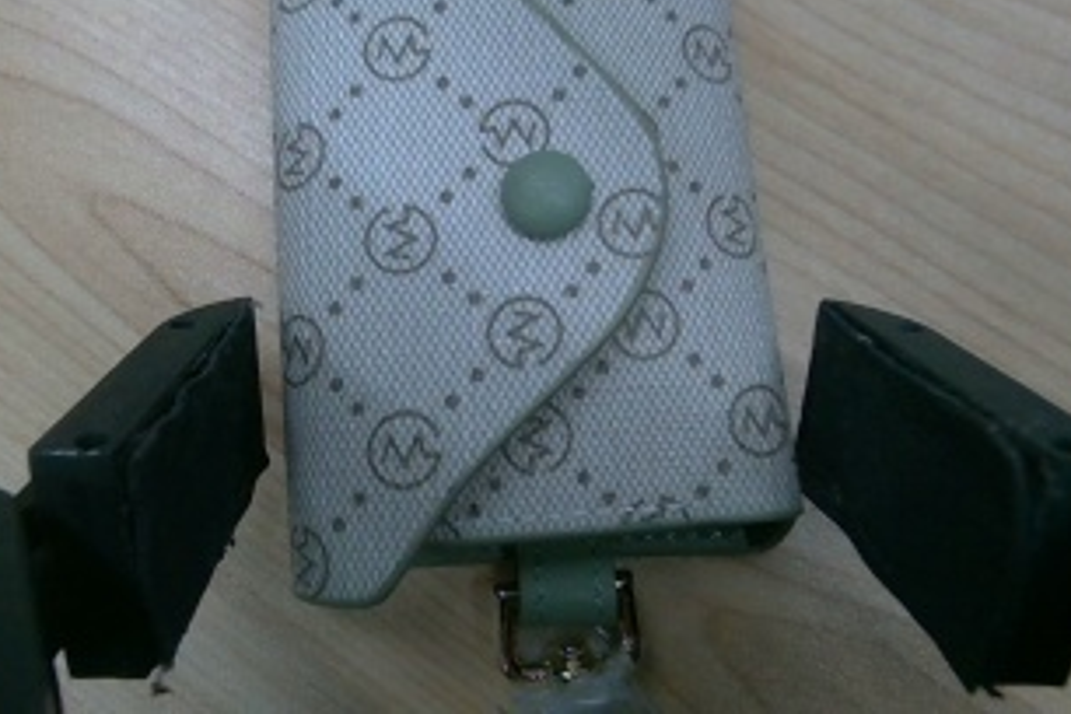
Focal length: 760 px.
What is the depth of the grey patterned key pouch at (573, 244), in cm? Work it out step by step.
Real span ≈ 5.6 cm
Edge pixels: (280, 257), (755, 237)
Apparent span = √((755 - 280)² + (257 - 237)²) = 475 px
Distance = focal length × real span / apparent span = 760 × 5.6 / 475 = 9.0 cm
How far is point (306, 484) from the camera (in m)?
0.088
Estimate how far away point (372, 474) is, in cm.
8.6
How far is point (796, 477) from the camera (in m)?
0.081
